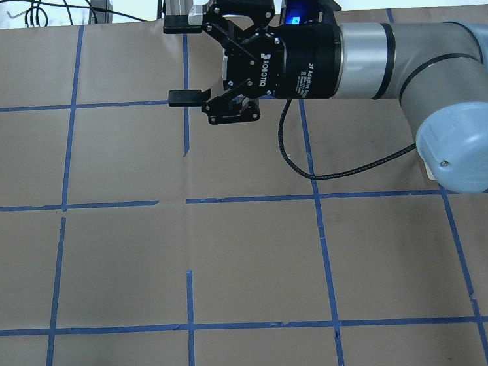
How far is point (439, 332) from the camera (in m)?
0.762
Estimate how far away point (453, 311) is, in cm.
77.5
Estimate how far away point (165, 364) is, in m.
0.764
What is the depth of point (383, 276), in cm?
80.2
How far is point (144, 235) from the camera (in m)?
0.861
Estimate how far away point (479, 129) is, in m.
0.352
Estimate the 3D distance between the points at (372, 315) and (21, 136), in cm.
76.5
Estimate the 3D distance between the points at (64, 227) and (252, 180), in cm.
37.5
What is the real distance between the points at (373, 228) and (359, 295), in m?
0.131
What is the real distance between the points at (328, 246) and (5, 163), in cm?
65.9
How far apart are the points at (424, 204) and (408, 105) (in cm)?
50.9
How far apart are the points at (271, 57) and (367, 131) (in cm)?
54.9
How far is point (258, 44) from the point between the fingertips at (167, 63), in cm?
9.7
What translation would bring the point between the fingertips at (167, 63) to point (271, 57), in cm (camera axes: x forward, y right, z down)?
-2.7, 10.5, 0.2
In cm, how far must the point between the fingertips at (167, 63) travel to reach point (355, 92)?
19.6
